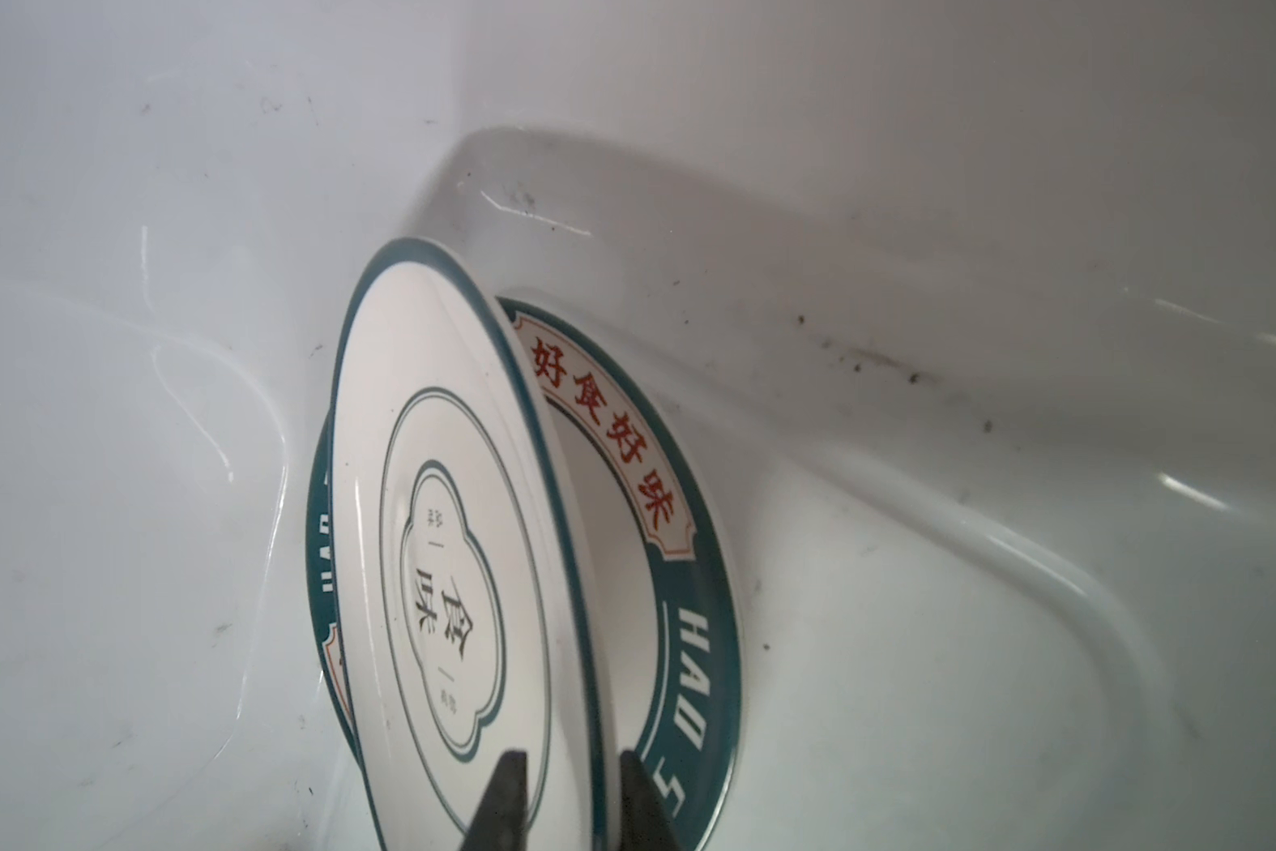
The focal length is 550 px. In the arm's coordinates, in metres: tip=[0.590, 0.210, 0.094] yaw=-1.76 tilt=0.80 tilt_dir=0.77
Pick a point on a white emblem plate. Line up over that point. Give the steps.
White emblem plate: at (449, 535)
Where the gripper would land: (682, 688)
Error right in the picture ≈ -0.051 m
Error up in the picture ≈ 0.032 m
Picture right, in the arm's axes = (cos(yaw), sin(yaw)) = (cos(-1.76), sin(-1.76)) = (-0.188, -0.982)
Picture up, in the arm's axes = (-sin(yaw), cos(yaw)) = (0.982, -0.188)
Move = error right * picture right + error up * picture up = -0.051 * (-0.188, -0.982) + 0.032 * (0.982, -0.188) = (0.041, 0.044) m
Target = tip + move = (0.590, 0.210) + (0.041, 0.044) = (0.631, 0.254) m
Distance to move = sqrt(0.041^2 + 0.044^2) = 0.060 m
Lined up before moving (within 0.02 m)? 0.060 >= 0.02, so no
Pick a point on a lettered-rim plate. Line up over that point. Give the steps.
Lettered-rim plate: at (684, 577)
Where the gripper would land: (682, 688)
Error right in the picture ≈ 0.000 m
Error up in the picture ≈ 0.025 m
Picture right, in the arm's axes = (cos(yaw), sin(yaw)) = (cos(-1.76), sin(-1.76)) = (-0.188, -0.982)
Picture up, in the arm's axes = (-sin(yaw), cos(yaw)) = (0.982, -0.188)
Move = error right * picture right + error up * picture up = 0.000 * (-0.188, -0.982) + 0.025 * (0.982, -0.188) = (0.025, -0.005) m
Target = tip + move = (0.590, 0.210) + (0.025, -0.005) = (0.615, 0.205) m
Distance to move = sqrt(0.025^2 + (-0.005)^2) = 0.025 m
Lined up before moving (within 0.02 m)? 0.025 >= 0.02, so no
